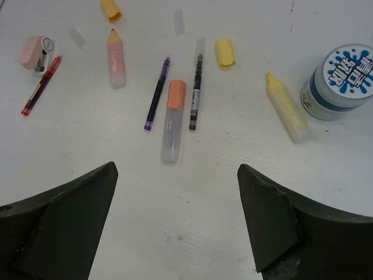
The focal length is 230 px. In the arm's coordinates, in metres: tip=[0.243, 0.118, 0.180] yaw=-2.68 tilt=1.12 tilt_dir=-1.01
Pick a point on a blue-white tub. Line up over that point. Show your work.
Blue-white tub: pixel (338, 81)
Spot straight below the gripper: (206, 182)
Error right in the picture ~ 0.146 m
Error up in the picture ~ 0.097 m
Picture right, in the arm's axes = (cos(yaw), sin(yaw)) = (cos(-2.68), sin(-2.68)) = (-0.895, -0.445)
Picture up, in the arm's axes = (-sin(yaw), cos(yaw)) = (0.445, -0.895)
Move = error right * picture right + error up * picture up = 0.146 * (-0.895, -0.445) + 0.097 * (0.445, -0.895) = (-0.088, -0.152) m
Goal = tip + move = (0.243, 0.118) + (-0.088, -0.152) = (0.155, -0.034) m
Length of the move = sqrt((-0.088)**2 + (-0.152)**2) = 0.176 m
Lined up before the move (within 0.02 m)? 0.176 >= 0.02, so no
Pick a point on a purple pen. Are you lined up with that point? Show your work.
Purple pen: pixel (156, 93)
Spot straight below the gripper: (206, 182)
Error right in the picture ~ -0.071 m
Error up in the picture ~ 0.129 m
Picture right, in the arm's axes = (cos(yaw), sin(yaw)) = (cos(-2.68), sin(-2.68)) = (-0.895, -0.445)
Picture up, in the arm's axes = (-sin(yaw), cos(yaw)) = (0.445, -0.895)
Move = error right * picture right + error up * picture up = -0.071 * (-0.895, -0.445) + 0.129 * (0.445, -0.895) = (0.121, -0.084) m
Goal = tip + move = (0.243, 0.118) + (0.121, -0.084) = (0.364, 0.034) m
Length of the move = sqrt(0.121**2 + (-0.084)**2) = 0.147 m
Lined up (within 0.02 m)? 0.147 >= 0.02, so no
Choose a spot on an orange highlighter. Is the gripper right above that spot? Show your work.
Orange highlighter: pixel (172, 121)
Spot straight below the gripper: (206, 182)
Error right in the picture ~ -0.045 m
Error up in the picture ~ 0.085 m
Picture right, in the arm's axes = (cos(yaw), sin(yaw)) = (cos(-2.68), sin(-2.68)) = (-0.895, -0.445)
Picture up, in the arm's axes = (-sin(yaw), cos(yaw)) = (0.445, -0.895)
Move = error right * picture right + error up * picture up = -0.045 * (-0.895, -0.445) + 0.085 * (0.445, -0.895) = (0.078, -0.056) m
Goal = tip + move = (0.243, 0.118) + (0.078, -0.056) = (0.321, 0.062) m
Length of the move = sqrt(0.078**2 + (-0.056)**2) = 0.096 m
Lined up (within 0.02 m)? 0.096 >= 0.02, so no
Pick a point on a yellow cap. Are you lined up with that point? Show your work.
Yellow cap: pixel (225, 52)
Spot straight below the gripper: (206, 182)
Error right in the picture ~ 0.031 m
Error up in the picture ~ 0.179 m
Picture right, in the arm's axes = (cos(yaw), sin(yaw)) = (cos(-2.68), sin(-2.68)) = (-0.895, -0.445)
Picture up, in the arm's axes = (-sin(yaw), cos(yaw)) = (0.445, -0.895)
Move = error right * picture right + error up * picture up = 0.031 * (-0.895, -0.445) + 0.179 * (0.445, -0.895) = (0.052, -0.174) m
Goal = tip + move = (0.243, 0.118) + (0.052, -0.174) = (0.295, -0.056) m
Length of the move = sqrt(0.052**2 + (-0.174)**2) = 0.182 m
Lined up (within 0.02 m)? 0.182 >= 0.02, so no
